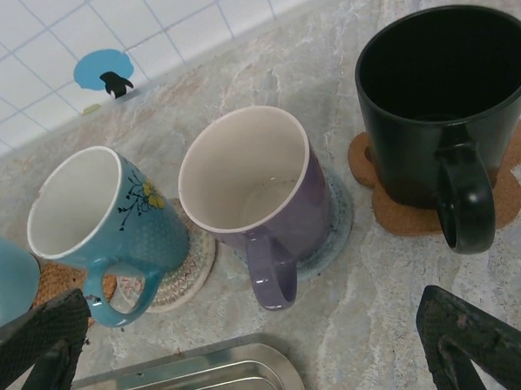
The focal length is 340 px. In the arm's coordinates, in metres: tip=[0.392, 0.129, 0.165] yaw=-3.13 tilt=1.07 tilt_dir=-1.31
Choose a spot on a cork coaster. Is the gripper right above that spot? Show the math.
Cork coaster: pixel (390, 208)
Where the gripper would land: (352, 355)
Offset right in the image ≈ 0.042 m
Offset up in the image ≈ 0.092 m
Image right, in the arm's axes = (cos(yaw), sin(yaw)) = (cos(-3.13), sin(-3.13)) = (-1.000, -0.012)
Image up, in the arm's axes = (-sin(yaw), cos(yaw)) = (0.012, -1.000)
Move = offset right × image right + offset up × image up = 0.042 × (-1.000, -0.012) + 0.092 × (0.012, -1.000) = (-0.041, -0.093) m
New position = tip + move = (0.392, 0.129) + (-0.041, -0.093) = (0.351, 0.036) m
Length of the move = √((-0.041)² + (-0.093)²) = 0.102 m
Lined up (within 0.02 m)? 0.102 ≥ 0.02, so no
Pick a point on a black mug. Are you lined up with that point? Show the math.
Black mug: pixel (438, 94)
Where the gripper would land: (352, 355)
Offset right in the image ≈ 0.089 m
Offset up in the image ≈ 0.153 m
Image right, in the arm's axes = (cos(yaw), sin(yaw)) = (cos(-3.13), sin(-3.13)) = (-1.000, -0.012)
Image up, in the arm's axes = (-sin(yaw), cos(yaw)) = (0.012, -1.000)
Move = offset right × image right + offset up × image up = 0.089 × (-1.000, -0.012) + 0.153 × (0.012, -1.000) = (-0.087, -0.154) m
New position = tip + move = (0.392, 0.129) + (-0.087, -0.154) = (0.305, -0.025) m
Length of the move = √((-0.087)² + (-0.154)²) = 0.177 m
Lined up (within 0.02 m)? 0.177 ≥ 0.02, so no
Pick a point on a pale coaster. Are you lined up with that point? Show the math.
Pale coaster: pixel (340, 217)
Where the gripper would land: (352, 355)
Offset right in the image ≈ 0.006 m, after correcting for the viewing angle (in raw pixels, the point is left of the landing spot)
Offset up in the image ≈ 0.092 m
Image right, in the arm's axes = (cos(yaw), sin(yaw)) = (cos(-3.13), sin(-3.13)) = (-1.000, -0.012)
Image up, in the arm's axes = (-sin(yaw), cos(yaw)) = (0.012, -1.000)
Move = offset right × image right + offset up × image up = 0.006 × (-1.000, -0.012) + 0.092 × (0.012, -1.000) = (-0.005, -0.092) m
New position = tip + move = (0.392, 0.129) + (-0.005, -0.092) = (0.387, 0.037) m
Length of the move = √((-0.005)² + (-0.092)²) = 0.092 m
Lined up (within 0.02 m)? 0.092 ≥ 0.02, so no
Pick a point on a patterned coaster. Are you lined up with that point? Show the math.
Patterned coaster: pixel (192, 272)
Where the gripper would land: (352, 355)
Offset right in the image ≈ -0.119 m
Offset up in the image ≈ 0.065 m
Image right, in the arm's axes = (cos(yaw), sin(yaw)) = (cos(-3.13), sin(-3.13)) = (-1.000, -0.012)
Image up, in the arm's axes = (-sin(yaw), cos(yaw)) = (0.012, -1.000)
Move = offset right × image right + offset up × image up = -0.119 × (-1.000, -0.012) + 0.065 × (0.012, -1.000) = (0.120, -0.064) m
New position = tip + move = (0.392, 0.129) + (0.120, -0.064) = (0.512, 0.065) m
Length of the move = √(0.120² + (-0.064)²) = 0.136 m
Lined up (within 0.02 m)? 0.136 ≥ 0.02, so no
